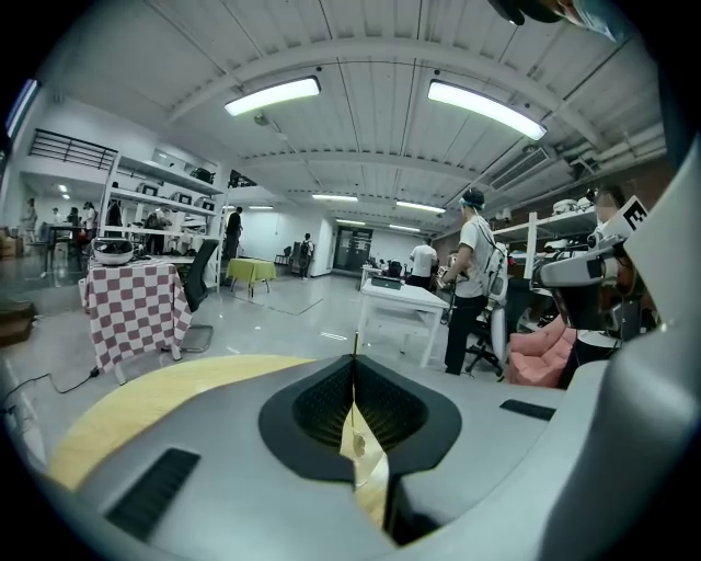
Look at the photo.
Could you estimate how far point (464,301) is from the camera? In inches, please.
47.6 inches or so.
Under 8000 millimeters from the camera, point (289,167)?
yes
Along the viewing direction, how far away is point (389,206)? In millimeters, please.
It's 4663 millimeters away.
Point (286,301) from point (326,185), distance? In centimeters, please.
roughly 343.4 centimeters
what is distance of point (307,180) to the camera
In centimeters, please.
412.4 centimeters.
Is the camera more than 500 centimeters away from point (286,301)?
no
